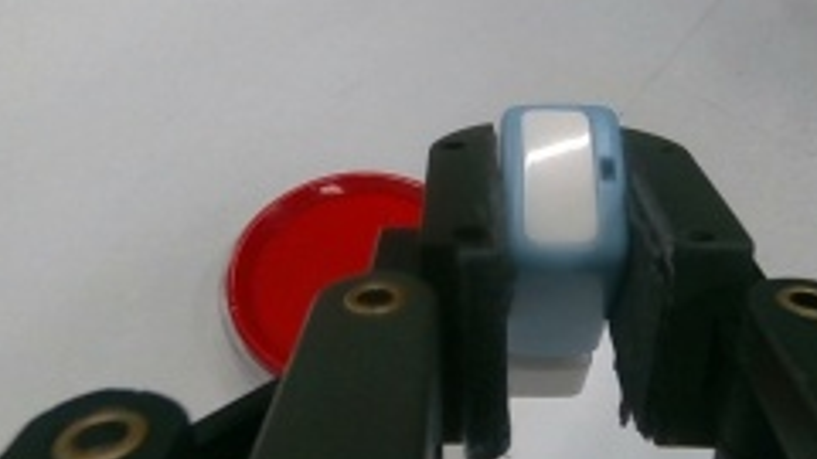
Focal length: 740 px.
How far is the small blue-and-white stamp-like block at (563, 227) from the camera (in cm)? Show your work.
Real size ~ 3.7 cm
Edges: (563, 107), (563, 358)
Apparent size = 358 - 107 = 251 px
Distance = focal length * real size / apparent size = 740 * 3.7 / 251 = 10.9 cm
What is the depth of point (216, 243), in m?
0.228
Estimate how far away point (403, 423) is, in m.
0.061
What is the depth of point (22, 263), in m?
0.216
